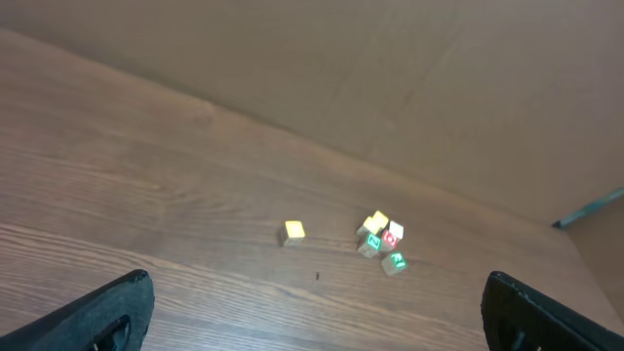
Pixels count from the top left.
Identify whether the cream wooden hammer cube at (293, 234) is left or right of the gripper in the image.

From what I can see, left.

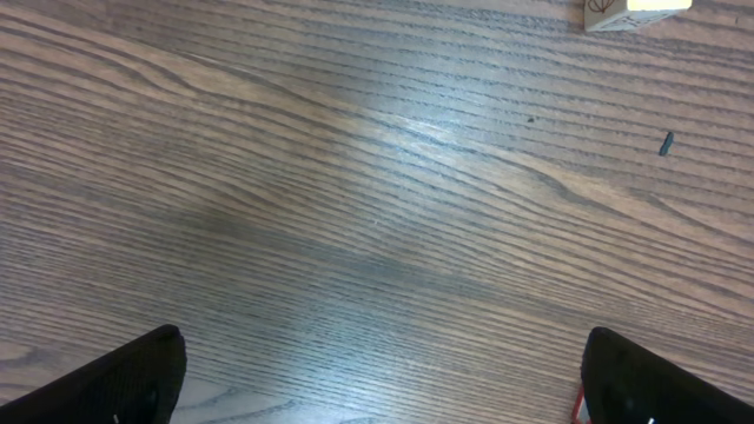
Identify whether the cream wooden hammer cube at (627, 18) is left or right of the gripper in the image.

From what I can see, right.

